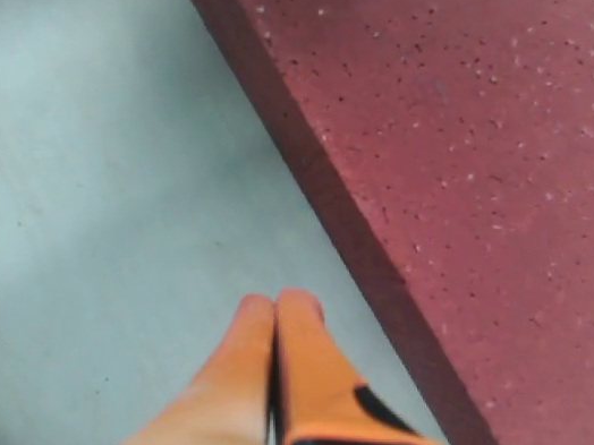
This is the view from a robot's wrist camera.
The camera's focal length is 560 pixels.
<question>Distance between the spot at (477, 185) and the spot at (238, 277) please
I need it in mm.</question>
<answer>82</answer>
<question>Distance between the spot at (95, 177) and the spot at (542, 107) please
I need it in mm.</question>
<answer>139</answer>
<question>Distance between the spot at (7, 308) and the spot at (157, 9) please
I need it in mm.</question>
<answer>111</answer>
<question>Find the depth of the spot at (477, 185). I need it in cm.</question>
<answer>15.3</answer>
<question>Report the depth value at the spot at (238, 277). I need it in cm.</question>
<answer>18.8</answer>
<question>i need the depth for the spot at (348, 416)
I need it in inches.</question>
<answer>3.0</answer>
